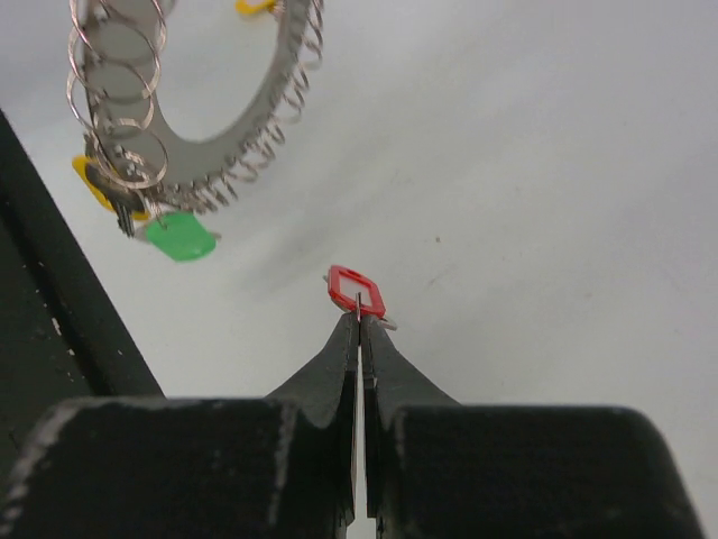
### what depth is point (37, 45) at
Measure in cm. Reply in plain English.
Along the camera's viewing axis, point (37, 45) is 40.2 centimetres out.

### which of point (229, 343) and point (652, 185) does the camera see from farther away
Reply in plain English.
Of point (229, 343) and point (652, 185), the more remote from the camera is point (652, 185).

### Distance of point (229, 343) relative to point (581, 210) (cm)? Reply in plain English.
The direct distance between point (581, 210) and point (229, 343) works out to 31.9 centimetres.

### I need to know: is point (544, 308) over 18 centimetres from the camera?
Yes

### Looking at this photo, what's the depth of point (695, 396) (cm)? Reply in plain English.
The camera sees point (695, 396) at a depth of 34.4 centimetres.

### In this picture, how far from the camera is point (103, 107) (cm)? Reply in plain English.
From the lens, point (103, 107) is about 16.3 centimetres away.

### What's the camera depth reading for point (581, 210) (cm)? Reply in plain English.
From where the picture was taken, point (581, 210) is about 38.5 centimetres away.

